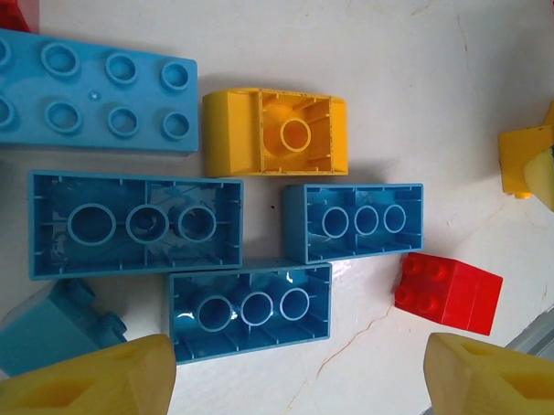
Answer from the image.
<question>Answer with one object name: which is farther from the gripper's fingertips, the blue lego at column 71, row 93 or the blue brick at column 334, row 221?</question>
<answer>blue lego</answer>
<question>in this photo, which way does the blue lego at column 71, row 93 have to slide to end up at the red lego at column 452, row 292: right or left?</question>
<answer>right</answer>
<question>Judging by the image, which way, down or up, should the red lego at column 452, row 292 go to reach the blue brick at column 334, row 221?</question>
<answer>up</answer>
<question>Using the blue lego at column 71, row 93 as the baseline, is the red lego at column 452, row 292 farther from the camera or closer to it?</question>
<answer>farther</answer>
